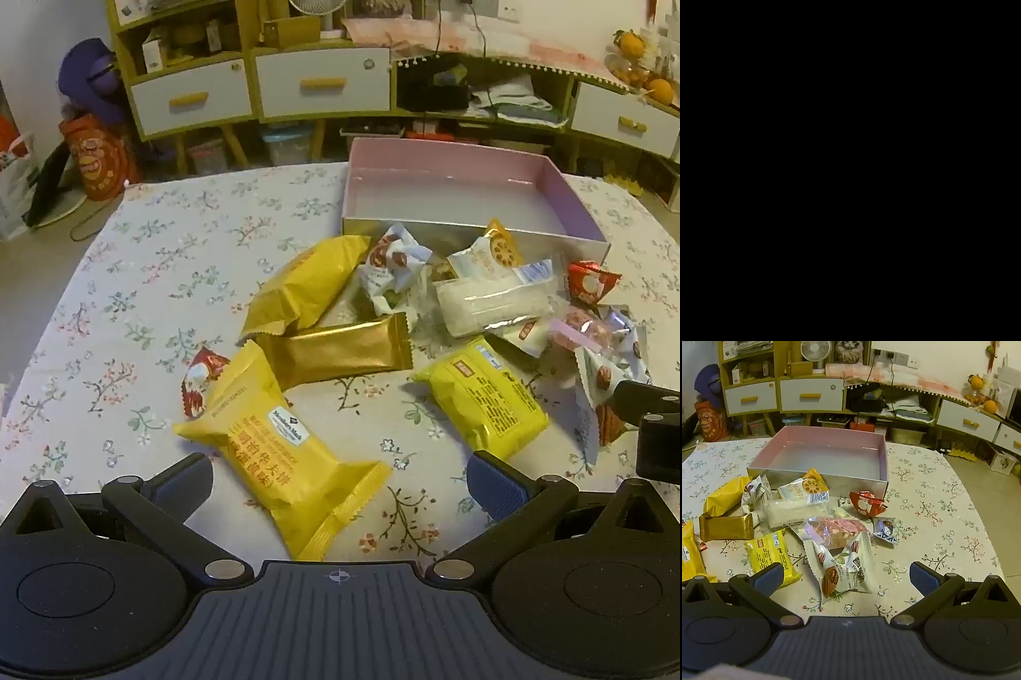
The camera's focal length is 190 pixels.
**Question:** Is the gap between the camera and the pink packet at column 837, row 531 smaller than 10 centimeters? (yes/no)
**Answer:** no

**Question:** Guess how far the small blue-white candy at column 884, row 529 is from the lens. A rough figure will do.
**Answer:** 27 centimeters

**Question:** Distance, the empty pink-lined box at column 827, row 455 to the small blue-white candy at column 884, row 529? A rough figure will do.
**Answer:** 25 centimeters

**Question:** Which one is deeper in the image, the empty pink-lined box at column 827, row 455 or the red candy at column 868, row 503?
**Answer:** the empty pink-lined box

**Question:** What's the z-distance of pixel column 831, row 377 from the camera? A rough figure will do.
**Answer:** 87 centimeters

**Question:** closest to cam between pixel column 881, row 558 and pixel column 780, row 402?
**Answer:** pixel column 881, row 558

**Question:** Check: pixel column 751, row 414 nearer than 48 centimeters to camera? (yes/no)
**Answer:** no

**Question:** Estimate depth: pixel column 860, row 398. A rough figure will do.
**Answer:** 94 centimeters

